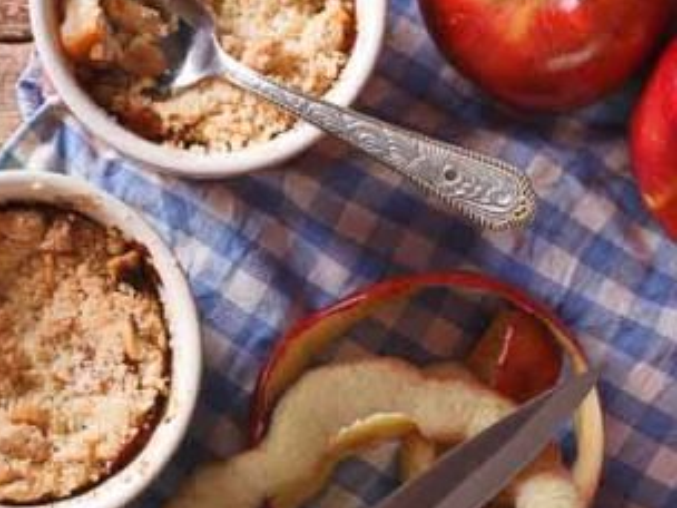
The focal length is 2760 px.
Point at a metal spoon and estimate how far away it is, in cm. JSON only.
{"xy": [364, 132], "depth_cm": 69.9}
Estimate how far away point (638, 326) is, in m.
0.742
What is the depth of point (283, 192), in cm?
74.7
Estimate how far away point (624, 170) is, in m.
0.750
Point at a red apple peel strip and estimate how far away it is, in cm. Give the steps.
Pixel: (404, 290)
Opposite edges: (315, 313), (600, 460)
Apparent span = sqrt((600 - 315)^2 + (460 - 313)^2) = 321 px
Real span ≈ 8.5 cm
Depth = focal length * real span / apparent span = 2760 * 8.5 / 321 = 73.1 cm
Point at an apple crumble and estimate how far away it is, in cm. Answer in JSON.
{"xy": [21, 355], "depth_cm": 71.2}
